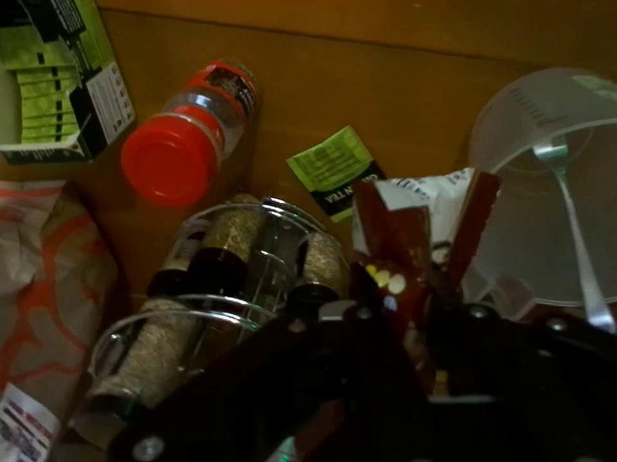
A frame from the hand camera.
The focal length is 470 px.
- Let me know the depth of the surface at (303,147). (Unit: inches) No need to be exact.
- That's 16 in.
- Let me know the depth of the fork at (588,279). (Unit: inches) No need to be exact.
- That's 11 in.
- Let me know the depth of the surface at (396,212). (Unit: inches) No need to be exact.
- That's 6 in.
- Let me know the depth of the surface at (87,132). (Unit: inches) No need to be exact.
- That's 13 in.
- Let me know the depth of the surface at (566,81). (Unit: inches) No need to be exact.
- That's 12 in.
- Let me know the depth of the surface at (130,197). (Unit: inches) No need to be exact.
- That's 18 in.
